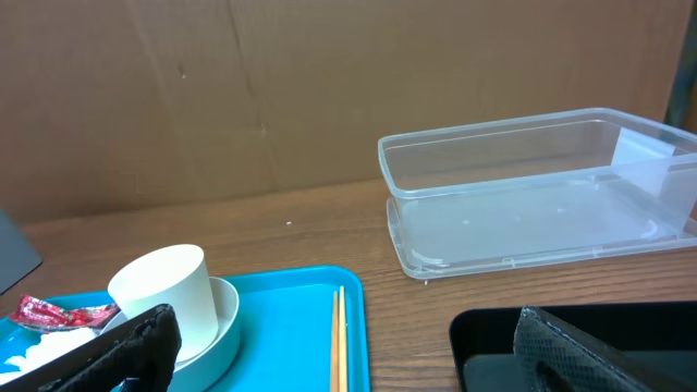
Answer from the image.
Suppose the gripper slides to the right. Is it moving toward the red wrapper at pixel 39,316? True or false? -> false
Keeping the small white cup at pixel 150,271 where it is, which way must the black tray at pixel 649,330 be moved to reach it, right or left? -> left
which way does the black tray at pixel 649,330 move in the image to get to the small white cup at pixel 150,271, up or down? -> up
